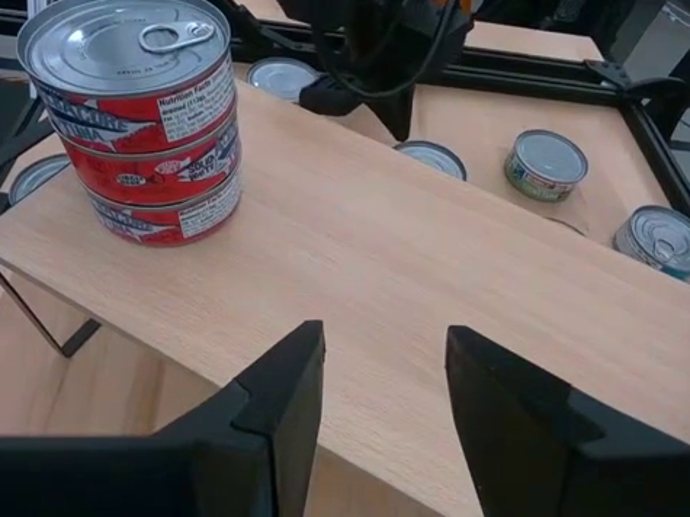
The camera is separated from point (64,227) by 249 mm.
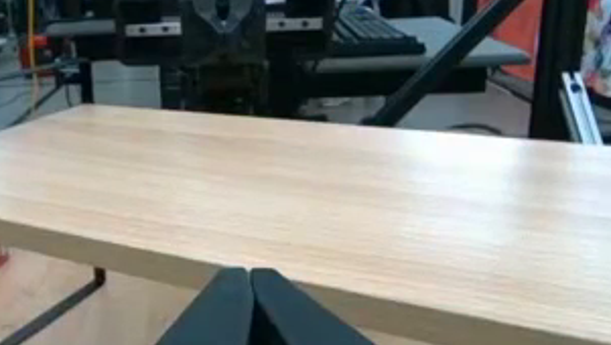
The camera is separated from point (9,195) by 272 mm.
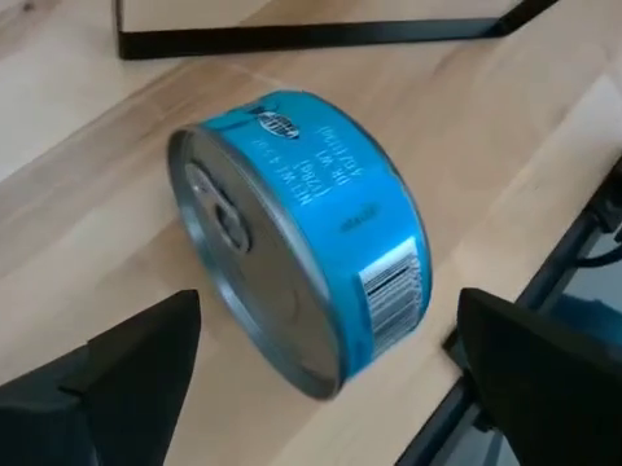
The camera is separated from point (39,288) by 140 mm.
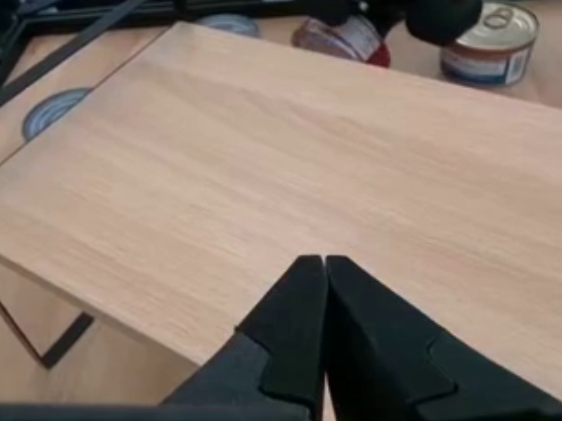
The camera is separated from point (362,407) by 81 mm.
